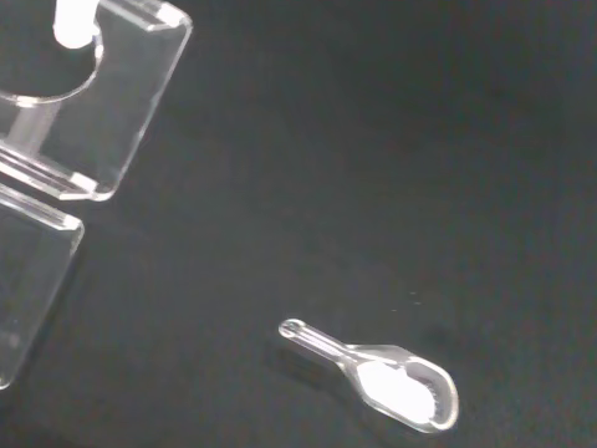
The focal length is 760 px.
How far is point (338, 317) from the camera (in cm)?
42.8
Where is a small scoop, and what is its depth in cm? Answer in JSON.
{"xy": [402, 385], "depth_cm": 41.7}
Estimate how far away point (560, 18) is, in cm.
62.9
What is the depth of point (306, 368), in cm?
40.7
